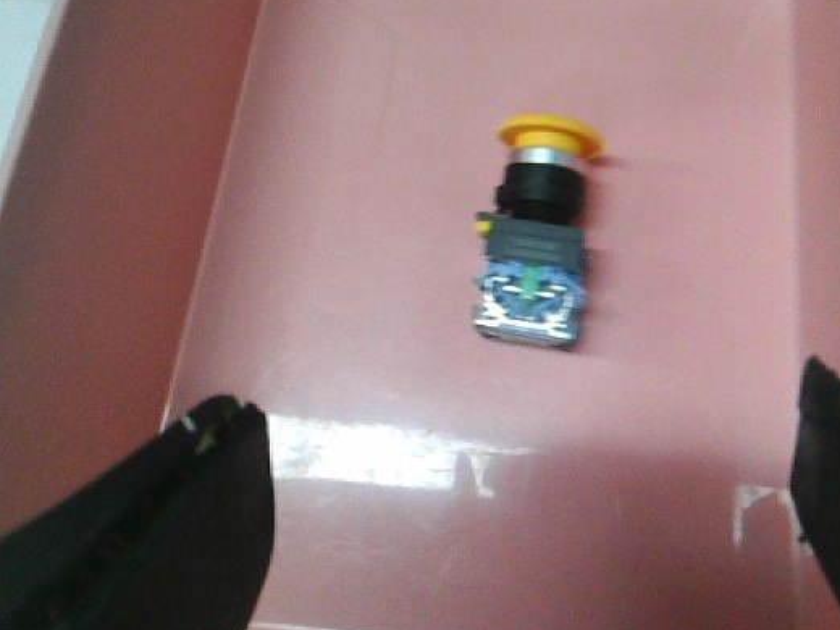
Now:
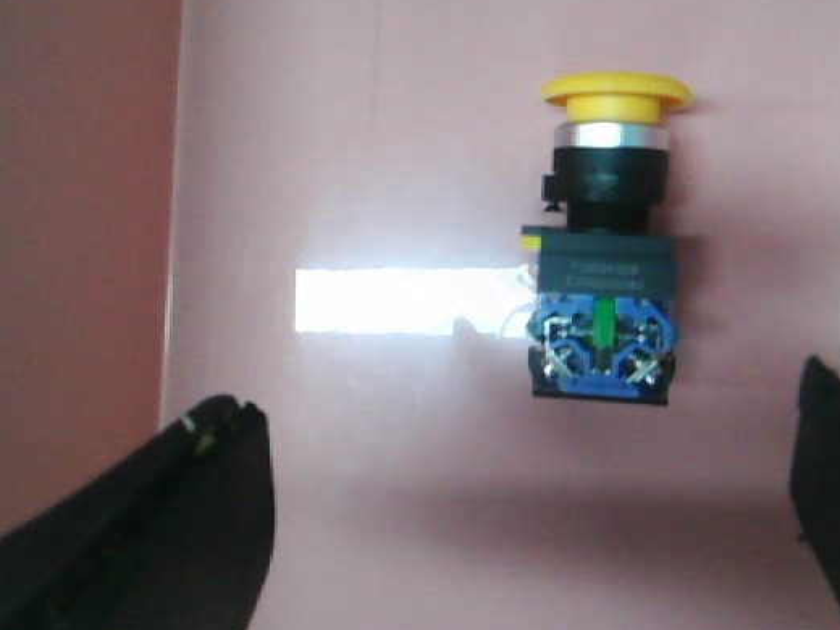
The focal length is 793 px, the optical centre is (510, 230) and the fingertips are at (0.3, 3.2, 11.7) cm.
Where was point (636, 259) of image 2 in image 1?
[557, 240]
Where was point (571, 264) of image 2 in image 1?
[509, 238]
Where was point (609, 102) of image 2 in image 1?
[546, 135]
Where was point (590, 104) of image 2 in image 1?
[533, 135]
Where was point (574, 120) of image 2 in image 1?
[520, 146]
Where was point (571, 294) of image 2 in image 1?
[508, 260]
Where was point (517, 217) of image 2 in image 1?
[475, 211]
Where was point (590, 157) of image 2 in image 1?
[530, 169]
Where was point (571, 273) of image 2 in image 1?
[508, 245]
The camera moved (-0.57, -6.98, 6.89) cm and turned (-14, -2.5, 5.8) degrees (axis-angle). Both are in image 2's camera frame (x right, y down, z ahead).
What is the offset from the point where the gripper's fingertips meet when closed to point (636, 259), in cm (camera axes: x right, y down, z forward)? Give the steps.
Match in image 1: (557, 240)
Lens distortion: small
Corrected for the turn = (557, 240) rotated by (14, 2.5, -5.8) degrees = (585, 36)
Disparity in y = 36 - 259 = -223 px
Pixels from centre = 36 - 230 = -194 px
Depth = (focal length * move down - pixels from centre * move ahead) / disparity = (793 * (-6.98) - (-194) * 6.89) / (-223) = (-5535.14 - (-1336.66)) / (-223) = -4198.48 / (-223) = 18.8 cm
Right of the camera = (x - centre x) * depth / focal length = (636 - 510) * 18.8 / 793 = 3.0 cm
Down from the camera = (y - centre y) * depth / focal length = (259 - 230) * 18.8 / 793 = 0.7 cm
Offset = (right, down, depth) - fingertips = (3.0, 0.7, 18.8) - (0.3, 3.2, 11.7) = (2.7, -2.5, 7.1) cm
Is that point where the fingertips would close? no
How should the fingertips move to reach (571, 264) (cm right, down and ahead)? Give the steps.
Match in image 1: (509, 238)
Lens distortion: small
Corrected for the turn = (509, 238) rotated by (14, 2.5, -5.8) degrees = (535, 39)
Disparity in y = 39 - 264 = -225 px
Pixels from centre = 39 - 230 = -191 px
Depth = (focal length * move down - pixels from centre * move ahead) / disparity = (793 * (-6.98) - (-191) * 6.89) / (-225) = (-5535.14 - (-1315.99)) / (-225) = -4219.15 / (-225) = 18.8 cm
Right of the camera = (x - centre x) * depth / focal length = (571 - 510) * 18.8 / 793 = 1.4 cm
Down from the camera = (y - centre y) * depth / focal length = (264 - 230) * 18.8 / 793 = 0.8 cm
Offset = (right, down, depth) - fingertips = (1.4, 0.8, 18.8) - (0.3, 3.2, 11.7) = (1.1, -2.4, 7.1) cm
Is that point where the fingertips would close? no
